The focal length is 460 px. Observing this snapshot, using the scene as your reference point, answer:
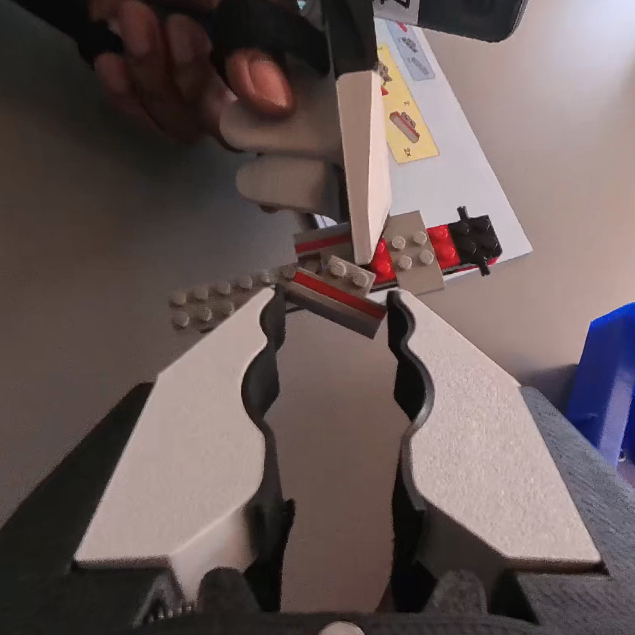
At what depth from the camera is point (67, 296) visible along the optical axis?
21.6cm

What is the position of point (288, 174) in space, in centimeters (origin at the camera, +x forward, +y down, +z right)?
(20.2, -6.1, -1.1)

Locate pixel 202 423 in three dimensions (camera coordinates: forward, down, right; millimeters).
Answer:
(85, 20, -21)

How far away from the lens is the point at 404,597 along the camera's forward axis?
0.666 ft

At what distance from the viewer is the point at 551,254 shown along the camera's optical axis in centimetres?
28.3

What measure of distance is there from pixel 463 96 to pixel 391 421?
0.22 metres

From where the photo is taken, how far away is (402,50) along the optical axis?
12.10 inches

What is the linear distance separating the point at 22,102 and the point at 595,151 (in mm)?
351

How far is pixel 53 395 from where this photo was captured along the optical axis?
0.661 feet

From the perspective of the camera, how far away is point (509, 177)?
0.968 feet

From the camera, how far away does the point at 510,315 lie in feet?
0.86

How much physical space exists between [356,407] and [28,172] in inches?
7.61

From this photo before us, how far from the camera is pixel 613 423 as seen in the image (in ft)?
0.64

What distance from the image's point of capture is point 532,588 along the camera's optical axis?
58 mm

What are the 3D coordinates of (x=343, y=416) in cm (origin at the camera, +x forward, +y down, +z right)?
(22.4, 4.9, 1.4)

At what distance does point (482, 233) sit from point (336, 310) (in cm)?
6.3
